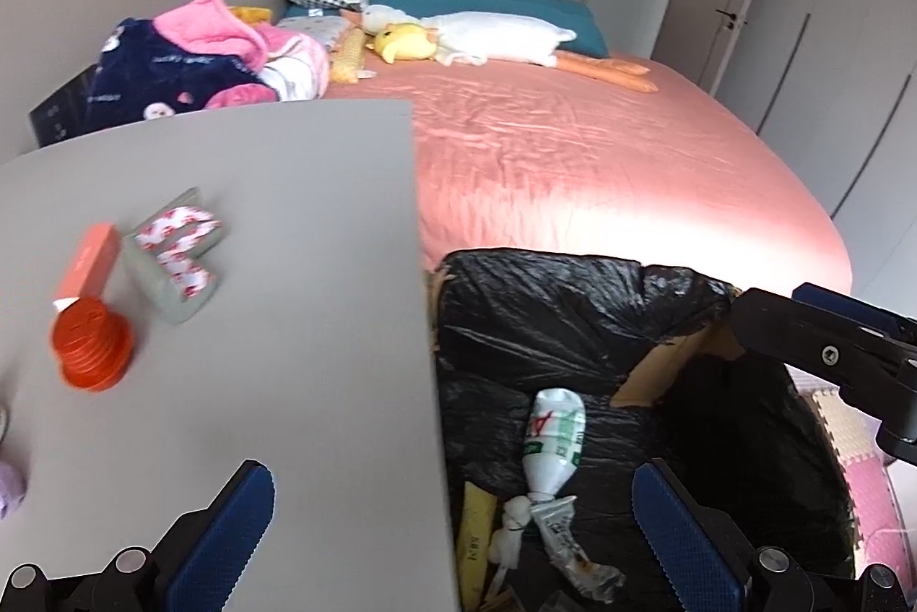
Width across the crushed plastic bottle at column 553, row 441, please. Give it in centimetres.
It measures about 6.4 cm.
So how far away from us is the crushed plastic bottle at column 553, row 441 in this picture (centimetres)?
Maybe 46.7 cm.
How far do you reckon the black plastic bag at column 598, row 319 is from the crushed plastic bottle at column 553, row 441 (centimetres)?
I get 14.1 cm.
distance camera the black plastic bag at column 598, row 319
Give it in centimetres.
The camera is 42.1 cm from the black plastic bag at column 598, row 319.
